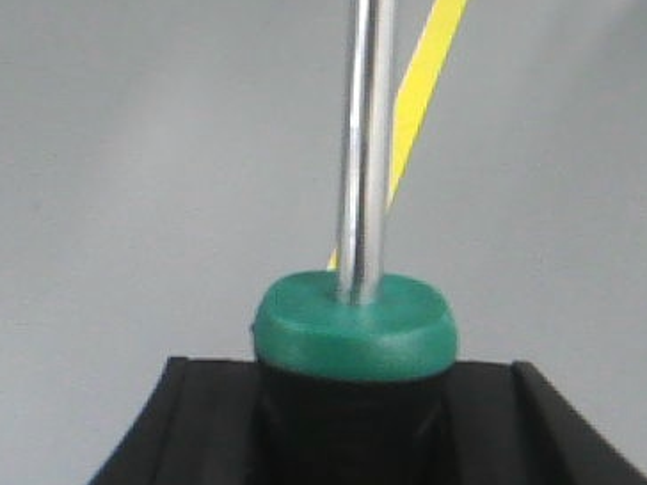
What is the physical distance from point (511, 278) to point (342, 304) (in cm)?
124.3

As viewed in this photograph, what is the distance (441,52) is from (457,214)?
34.5 cm

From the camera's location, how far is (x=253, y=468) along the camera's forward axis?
10.0 cm

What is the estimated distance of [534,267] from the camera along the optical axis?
132.8 cm

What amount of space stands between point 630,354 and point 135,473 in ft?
4.112

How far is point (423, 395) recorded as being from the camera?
3.99 inches

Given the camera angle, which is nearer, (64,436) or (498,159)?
(64,436)

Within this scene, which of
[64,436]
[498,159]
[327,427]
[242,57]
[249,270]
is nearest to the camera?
[327,427]

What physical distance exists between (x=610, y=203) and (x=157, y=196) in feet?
2.356

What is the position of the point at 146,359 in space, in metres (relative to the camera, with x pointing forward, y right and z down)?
(1.260, -0.247, 0.164)

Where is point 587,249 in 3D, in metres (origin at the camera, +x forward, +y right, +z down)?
(1.344, 0.405, 0.011)

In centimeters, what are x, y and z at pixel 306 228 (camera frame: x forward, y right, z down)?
(136.9, -2.6, -2.2)

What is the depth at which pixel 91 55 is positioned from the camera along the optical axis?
61.08 inches

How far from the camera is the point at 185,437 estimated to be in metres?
0.102

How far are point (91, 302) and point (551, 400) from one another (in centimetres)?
125.5

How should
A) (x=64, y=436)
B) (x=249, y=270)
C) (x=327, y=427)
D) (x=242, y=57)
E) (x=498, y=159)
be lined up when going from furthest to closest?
(x=242, y=57), (x=498, y=159), (x=249, y=270), (x=64, y=436), (x=327, y=427)

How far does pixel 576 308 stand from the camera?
1293mm

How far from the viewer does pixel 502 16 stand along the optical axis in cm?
160.3

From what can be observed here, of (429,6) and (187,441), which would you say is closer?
(187,441)

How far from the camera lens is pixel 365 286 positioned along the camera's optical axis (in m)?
0.110

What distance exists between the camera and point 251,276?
132.6 cm

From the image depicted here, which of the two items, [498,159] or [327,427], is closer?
[327,427]

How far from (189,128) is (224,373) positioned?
1.386 meters
